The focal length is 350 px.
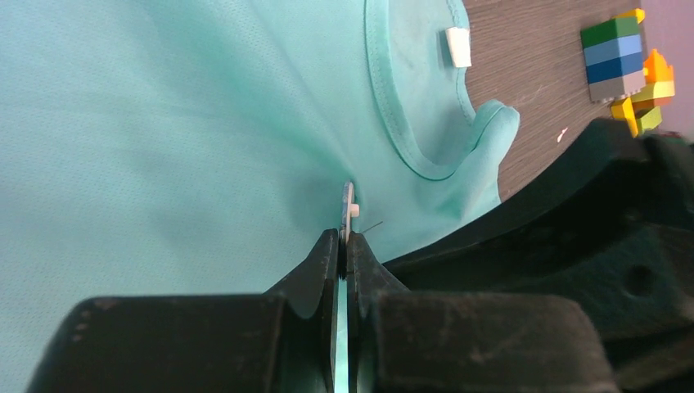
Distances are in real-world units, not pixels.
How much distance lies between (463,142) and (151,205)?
196mm

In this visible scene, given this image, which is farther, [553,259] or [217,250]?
[217,250]

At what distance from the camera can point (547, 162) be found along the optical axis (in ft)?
1.10

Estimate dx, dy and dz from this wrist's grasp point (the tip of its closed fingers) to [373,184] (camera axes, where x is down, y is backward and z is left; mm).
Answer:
(-26, -61, -19)

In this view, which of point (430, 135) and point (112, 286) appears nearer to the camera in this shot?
point (112, 286)

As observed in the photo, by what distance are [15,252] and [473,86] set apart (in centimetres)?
28.4

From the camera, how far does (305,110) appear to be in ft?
0.59

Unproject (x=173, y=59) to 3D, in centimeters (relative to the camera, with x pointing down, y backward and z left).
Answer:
(-6.0, -15.3, 7.6)

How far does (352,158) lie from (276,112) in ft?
0.17

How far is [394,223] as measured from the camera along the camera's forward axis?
0.712ft

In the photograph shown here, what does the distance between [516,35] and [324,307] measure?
0.32 metres

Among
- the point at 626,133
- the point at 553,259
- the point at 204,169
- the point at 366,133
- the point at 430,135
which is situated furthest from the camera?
the point at 430,135

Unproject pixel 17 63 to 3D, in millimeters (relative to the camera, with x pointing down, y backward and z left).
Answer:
(-48, -125, 118)

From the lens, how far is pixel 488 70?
0.29 m

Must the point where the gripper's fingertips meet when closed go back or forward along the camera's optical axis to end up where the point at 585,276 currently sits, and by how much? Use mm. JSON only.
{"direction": "back", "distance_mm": 51}

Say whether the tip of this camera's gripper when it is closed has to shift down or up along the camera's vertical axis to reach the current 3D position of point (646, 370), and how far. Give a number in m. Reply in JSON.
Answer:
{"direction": "down", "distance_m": 0.026}

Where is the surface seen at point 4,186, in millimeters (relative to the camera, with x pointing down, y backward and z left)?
(-4, -123, 120)

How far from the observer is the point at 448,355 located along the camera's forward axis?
3.1 centimetres

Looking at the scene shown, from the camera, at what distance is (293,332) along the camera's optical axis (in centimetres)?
4.5

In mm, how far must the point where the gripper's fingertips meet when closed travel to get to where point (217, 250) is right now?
57

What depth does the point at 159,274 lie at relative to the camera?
14.8 cm

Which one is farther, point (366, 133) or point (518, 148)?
point (518, 148)

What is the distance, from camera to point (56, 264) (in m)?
0.13

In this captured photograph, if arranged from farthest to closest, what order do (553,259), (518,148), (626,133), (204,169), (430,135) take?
1. (518,148)
2. (430,135)
3. (204,169)
4. (553,259)
5. (626,133)

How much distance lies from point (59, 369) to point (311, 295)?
0.06 metres

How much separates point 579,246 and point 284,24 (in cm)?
16.6

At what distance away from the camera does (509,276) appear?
0.14 meters
